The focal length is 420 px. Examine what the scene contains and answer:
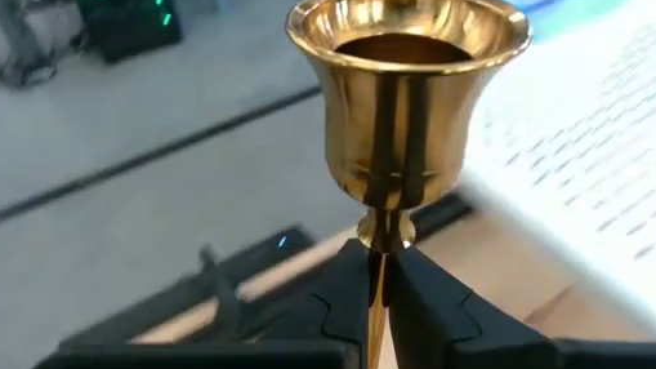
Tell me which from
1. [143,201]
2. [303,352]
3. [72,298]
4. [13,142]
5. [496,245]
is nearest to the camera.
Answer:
[303,352]

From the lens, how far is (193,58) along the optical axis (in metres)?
2.333

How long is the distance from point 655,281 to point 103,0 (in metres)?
2.612

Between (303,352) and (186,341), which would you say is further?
(186,341)

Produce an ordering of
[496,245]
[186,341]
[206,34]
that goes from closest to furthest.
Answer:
[186,341] < [496,245] < [206,34]

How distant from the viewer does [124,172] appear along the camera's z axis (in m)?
1.686

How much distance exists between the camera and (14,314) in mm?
1257

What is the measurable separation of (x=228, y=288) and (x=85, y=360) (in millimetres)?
287

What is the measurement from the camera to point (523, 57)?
10.42 inches

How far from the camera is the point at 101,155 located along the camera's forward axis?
177.4cm

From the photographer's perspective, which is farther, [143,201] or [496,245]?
[143,201]

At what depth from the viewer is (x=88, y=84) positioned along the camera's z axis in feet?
7.172

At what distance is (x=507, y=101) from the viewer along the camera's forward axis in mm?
234

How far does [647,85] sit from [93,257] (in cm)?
153.1

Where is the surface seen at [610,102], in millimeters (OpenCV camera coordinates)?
(157, -46, 226)

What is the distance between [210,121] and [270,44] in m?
0.768

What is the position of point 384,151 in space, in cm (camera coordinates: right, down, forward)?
(1.1, -0.6, 7.9)

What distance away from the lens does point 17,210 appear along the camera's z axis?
1568 millimetres

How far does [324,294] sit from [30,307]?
153.4 centimetres

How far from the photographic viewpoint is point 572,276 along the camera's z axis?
16.2 cm

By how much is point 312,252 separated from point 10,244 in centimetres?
154.4

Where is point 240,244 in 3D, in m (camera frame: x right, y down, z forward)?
(-0.289, 0.199, 1.393)

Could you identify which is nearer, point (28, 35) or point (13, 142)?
point (13, 142)
